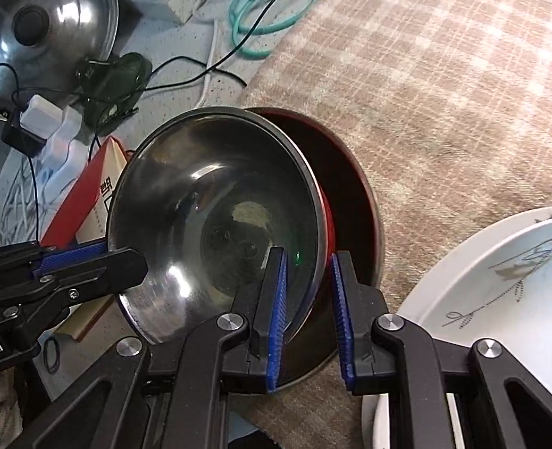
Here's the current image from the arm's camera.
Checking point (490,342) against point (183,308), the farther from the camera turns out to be point (183,308).
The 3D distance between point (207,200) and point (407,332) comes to 0.122 metres.
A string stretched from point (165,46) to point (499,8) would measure 0.418 metres.
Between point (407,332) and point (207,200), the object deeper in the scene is point (207,200).
